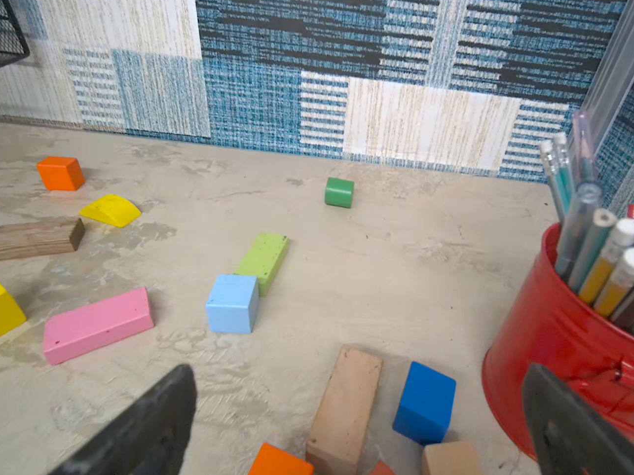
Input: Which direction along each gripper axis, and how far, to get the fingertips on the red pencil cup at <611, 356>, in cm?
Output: 11.6 cm right, 4.2 cm down and 4.7 cm forward.
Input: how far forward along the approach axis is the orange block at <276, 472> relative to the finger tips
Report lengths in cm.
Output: 2.9 cm.
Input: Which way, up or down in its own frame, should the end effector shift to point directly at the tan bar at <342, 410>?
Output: Down.
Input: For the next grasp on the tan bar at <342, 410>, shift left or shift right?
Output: Left.
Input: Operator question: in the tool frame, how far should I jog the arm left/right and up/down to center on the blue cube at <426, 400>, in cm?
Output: 3.9 cm right and 10.3 cm down.
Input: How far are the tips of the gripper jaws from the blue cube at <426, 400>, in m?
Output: 0.129 m.
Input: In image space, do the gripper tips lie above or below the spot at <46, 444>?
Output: Above.
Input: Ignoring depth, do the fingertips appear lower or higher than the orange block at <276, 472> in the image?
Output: Higher.
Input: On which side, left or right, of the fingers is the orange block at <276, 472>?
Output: Left.
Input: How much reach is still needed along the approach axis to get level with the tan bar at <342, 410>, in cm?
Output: 5.9 cm.
